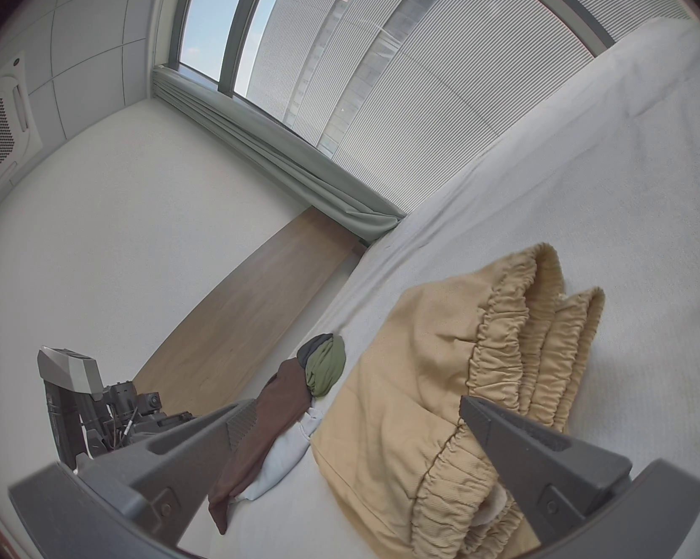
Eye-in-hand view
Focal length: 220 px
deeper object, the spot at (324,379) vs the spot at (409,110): The spot at (409,110).
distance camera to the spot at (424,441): 3.8 inches.
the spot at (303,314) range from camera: 42.5 inches.
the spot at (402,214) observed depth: 46.3 inches.
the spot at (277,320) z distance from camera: 38.7 inches.
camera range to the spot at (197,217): 41.3 inches.
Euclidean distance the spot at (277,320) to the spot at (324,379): 26.5 inches.
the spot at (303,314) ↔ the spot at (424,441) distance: 40.2 inches.
